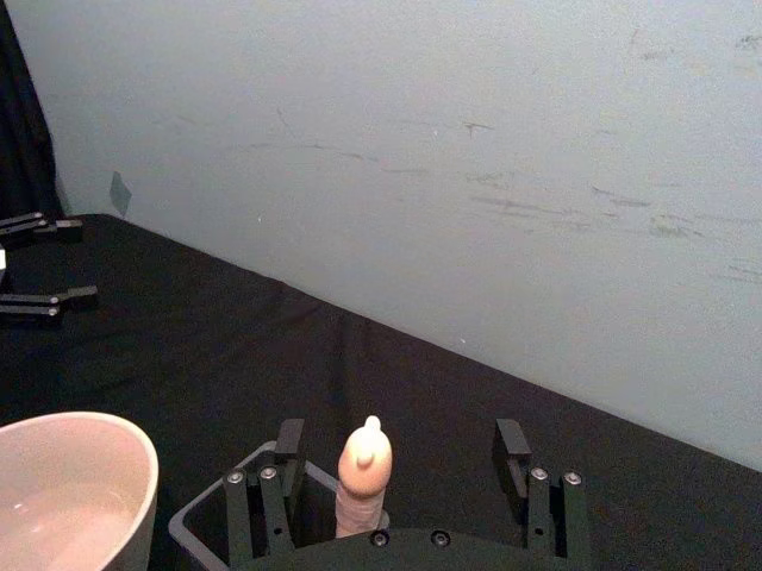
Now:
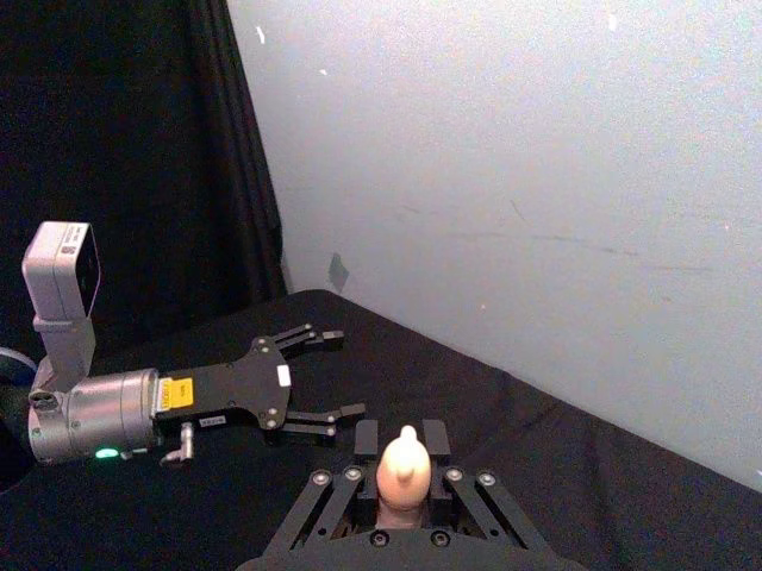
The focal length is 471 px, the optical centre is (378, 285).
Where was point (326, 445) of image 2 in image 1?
[52, 326]
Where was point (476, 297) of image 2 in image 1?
[253, 210]
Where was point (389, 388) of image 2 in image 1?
[160, 299]
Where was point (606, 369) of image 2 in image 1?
[358, 269]
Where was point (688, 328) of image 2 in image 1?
[413, 224]
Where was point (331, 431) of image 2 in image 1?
[53, 311]
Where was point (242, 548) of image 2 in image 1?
out of view
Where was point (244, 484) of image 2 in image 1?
out of view
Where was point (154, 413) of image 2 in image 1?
out of view
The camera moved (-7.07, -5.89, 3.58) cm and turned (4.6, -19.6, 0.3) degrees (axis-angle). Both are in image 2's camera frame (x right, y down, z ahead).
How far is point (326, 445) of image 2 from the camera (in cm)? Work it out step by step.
In image 1: (52, 326)
Lens distortion: small
Without the rotation = (52, 326) rotated by (-4.6, 19.6, -0.3) degrees = (250, 357)
Disparity in y = 357 − 445 = -88 px
Pixels from centre = 357 − 285 = 72 px
Depth = (focal length × move down − pixels from centre × move ahead) / disparity = (471 × (-5.89) − 72 × 3.58) / (-88) = (-2774.19 − 257.76) / (-88) = -3031.95 / (-88) = 34.5 cm
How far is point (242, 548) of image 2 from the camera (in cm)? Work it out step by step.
In image 1: out of view, so can't triangulate
Depth ≈ 37.1 cm
